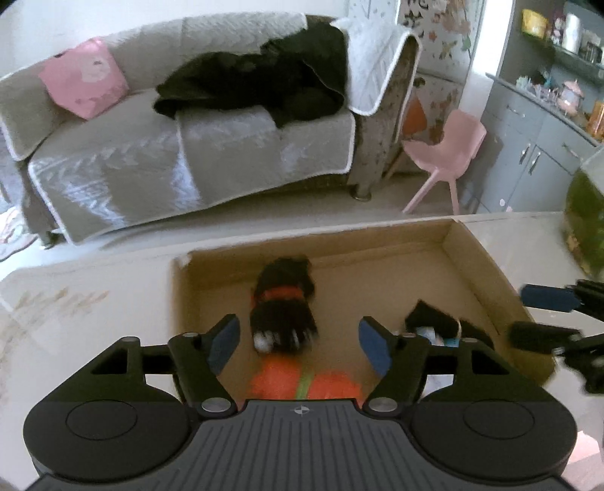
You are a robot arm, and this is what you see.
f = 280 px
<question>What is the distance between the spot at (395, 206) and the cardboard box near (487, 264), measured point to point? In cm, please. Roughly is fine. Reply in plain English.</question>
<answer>distance from the spot at (395, 206) to the cardboard box near (487, 264) is roughly 103 cm</answer>
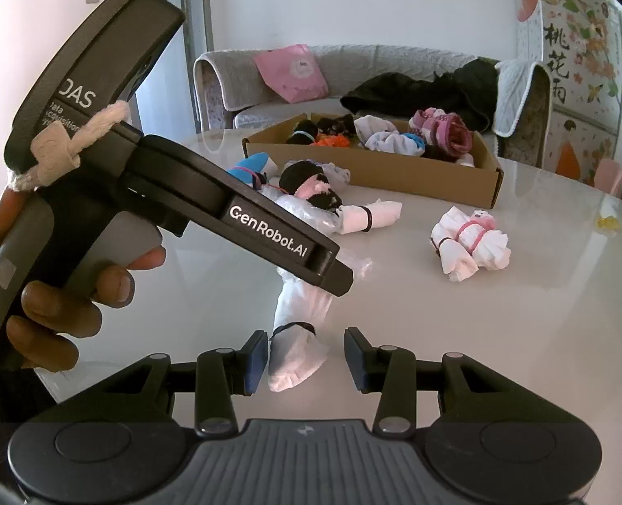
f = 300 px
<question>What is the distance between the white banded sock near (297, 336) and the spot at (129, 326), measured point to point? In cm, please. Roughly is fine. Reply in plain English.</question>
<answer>distance from the white banded sock near (297, 336) to the spot at (129, 326) is roughly 14 cm</answer>
